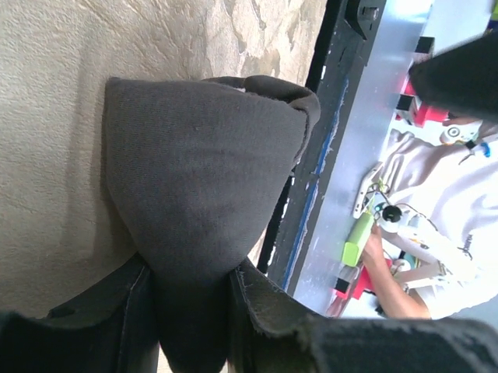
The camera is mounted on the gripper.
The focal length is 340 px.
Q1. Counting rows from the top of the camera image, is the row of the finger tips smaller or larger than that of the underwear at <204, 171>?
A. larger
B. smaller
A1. A.

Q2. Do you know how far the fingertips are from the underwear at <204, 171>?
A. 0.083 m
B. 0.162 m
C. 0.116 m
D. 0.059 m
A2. D.

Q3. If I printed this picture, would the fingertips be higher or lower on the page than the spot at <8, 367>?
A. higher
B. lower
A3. A.

